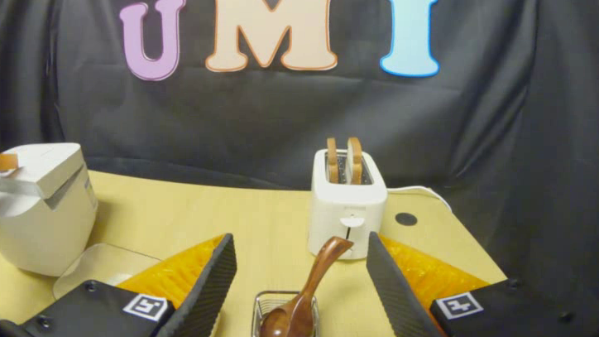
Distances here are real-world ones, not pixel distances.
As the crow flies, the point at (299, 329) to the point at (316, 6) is 78.0 cm.
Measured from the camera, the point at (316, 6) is 59.0 cm away.
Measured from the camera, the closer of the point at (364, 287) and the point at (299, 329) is the point at (299, 329).
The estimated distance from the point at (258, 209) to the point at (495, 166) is 74.0 cm.
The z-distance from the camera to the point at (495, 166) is 69.6 cm.
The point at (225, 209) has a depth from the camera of 61.7 cm.
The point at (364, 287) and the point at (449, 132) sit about 54.6 cm from each other.
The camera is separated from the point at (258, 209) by 62.9 cm.
